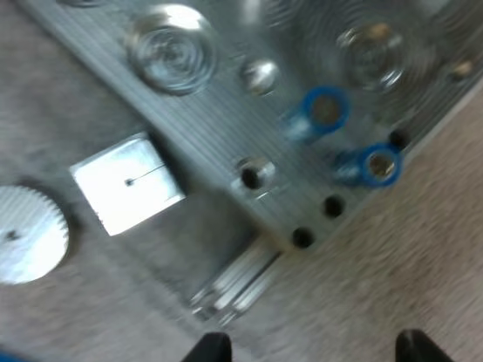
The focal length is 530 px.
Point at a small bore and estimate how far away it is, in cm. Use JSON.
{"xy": [302, 235], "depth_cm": 25.5}
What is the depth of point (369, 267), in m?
0.32
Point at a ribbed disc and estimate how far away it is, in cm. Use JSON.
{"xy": [33, 226], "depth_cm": 26.6}
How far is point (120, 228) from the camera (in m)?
0.27
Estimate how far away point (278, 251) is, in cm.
29.0
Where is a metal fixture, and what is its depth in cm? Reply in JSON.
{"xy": [126, 183], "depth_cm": 26.9}
